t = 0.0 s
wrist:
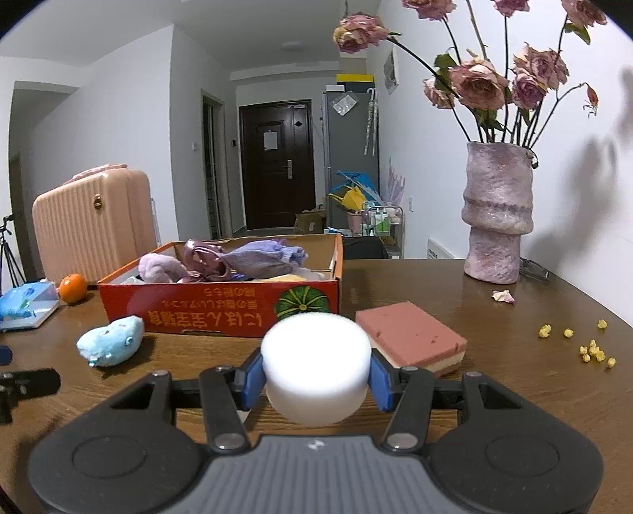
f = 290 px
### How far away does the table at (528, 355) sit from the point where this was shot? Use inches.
10.0

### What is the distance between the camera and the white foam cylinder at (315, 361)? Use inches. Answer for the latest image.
4.8

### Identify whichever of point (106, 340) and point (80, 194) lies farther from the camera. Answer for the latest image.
point (80, 194)

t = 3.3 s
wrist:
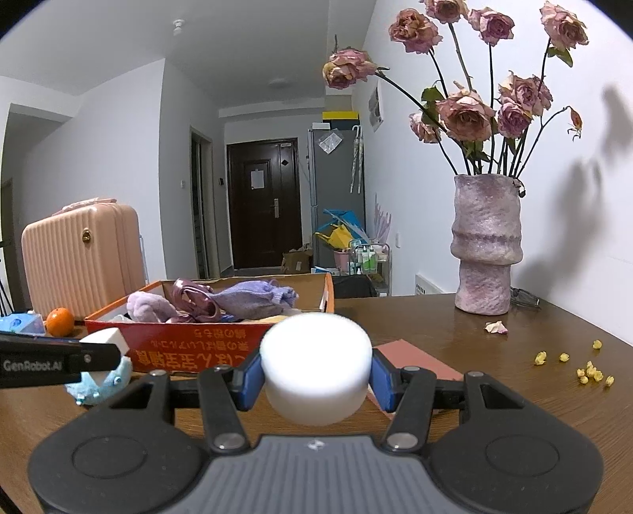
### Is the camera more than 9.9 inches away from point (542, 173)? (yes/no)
yes

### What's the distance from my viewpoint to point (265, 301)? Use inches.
13.6

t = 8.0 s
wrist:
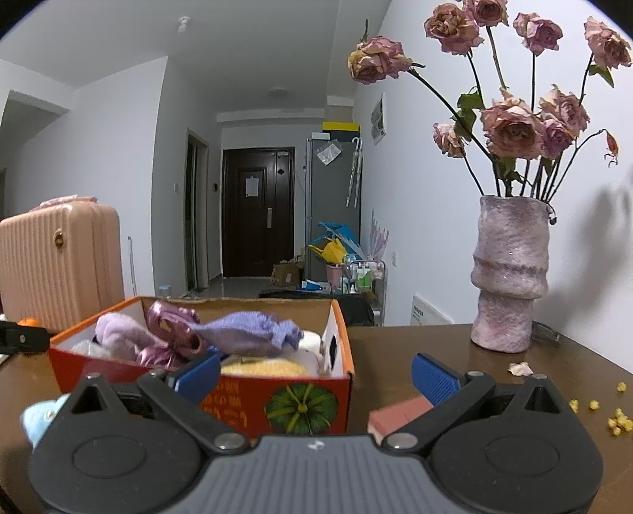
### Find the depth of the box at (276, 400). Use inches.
8.5

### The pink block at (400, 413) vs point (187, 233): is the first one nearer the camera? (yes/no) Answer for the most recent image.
yes

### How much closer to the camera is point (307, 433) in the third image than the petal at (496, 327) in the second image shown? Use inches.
6.0

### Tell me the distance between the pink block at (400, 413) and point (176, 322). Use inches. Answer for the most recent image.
9.2

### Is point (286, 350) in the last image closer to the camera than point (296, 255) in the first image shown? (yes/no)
yes

